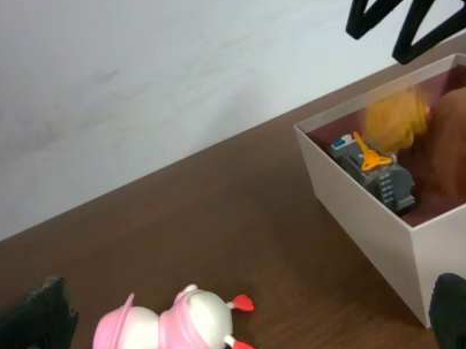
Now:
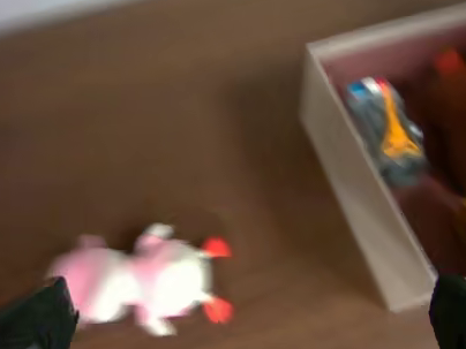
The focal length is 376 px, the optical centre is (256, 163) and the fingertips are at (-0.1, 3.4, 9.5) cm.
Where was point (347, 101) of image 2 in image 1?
[333, 154]
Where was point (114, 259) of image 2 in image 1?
[142, 315]
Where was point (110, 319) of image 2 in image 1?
out of view
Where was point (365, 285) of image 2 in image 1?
[398, 311]
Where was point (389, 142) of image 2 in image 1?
[367, 163]
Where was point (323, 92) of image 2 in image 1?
[313, 152]
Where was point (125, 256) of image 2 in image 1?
[156, 315]
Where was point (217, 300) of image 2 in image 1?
[242, 343]
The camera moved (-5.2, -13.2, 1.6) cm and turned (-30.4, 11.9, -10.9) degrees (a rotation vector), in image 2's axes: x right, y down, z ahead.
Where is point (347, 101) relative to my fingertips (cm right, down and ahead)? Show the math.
Match in image 1: (333, 154)
Lens distortion: small
With the camera's turn undone = (333, 154) rotated by (30.4, -11.9, 10.9) degrees = (280, -56)
Shift in y = -56 - 101 = -157 px
Pixels from centre = -56 - 163 = -219 px
Depth = (focal length · move down - pixels from centre · move ahead) / shift = (376 · (-13.2) - (-219) · 1.6) / (-157) = (-4963.2 - (-350.4)) / (-157) = -4612.8 / (-157) = 29.4 cm
Right of the camera = (x - centre x) · depth / focal length = (347 - 256) · 29.4 / 376 = 7.1 cm
Down from the camera = (y - centre y) · depth / focal length = (101 - 163) · 29.4 / 376 = -4.8 cm
From the fingertips = (right, down, depth) - fingertips = (7.1, -4.8, 29.4) - (-0.1, 3.4, 9.5) = (7.2, -8.2, 19.9) cm
Between the fingers? no
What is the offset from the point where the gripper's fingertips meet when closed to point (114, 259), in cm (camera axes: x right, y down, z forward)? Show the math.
Match in image 1: (142, 315)
Lens distortion: small
With the camera's turn undone = (142, 315) rotated by (30.4, -11.9, 10.9) degrees = (48, 79)
Shift in y = 79 - 259 = -180 px
Pixels from centre = 79 - 163 = -84 px
Depth = (focal length · move down - pixels from centre · move ahead) / shift = (376 · (-13.2) - (-84) · 1.6) / (-180) = (-4963.2 - (-134.4)) / (-180) = -4828.8 / (-180) = 26.8 cm
Right of the camera = (x - centre x) · depth / focal length = (114 - 256) · 26.8 / 376 = -10.1 cm
Down from the camera = (y - centre y) · depth / focal length = (259 - 163) · 26.8 / 376 = 6.8 cm
From the fingertips = (right, down, depth) - fingertips = (-10.1, 6.8, 26.8) - (-0.1, 3.4, 9.5) = (-10.0, 3.4, 17.3) cm
Between the fingers? no
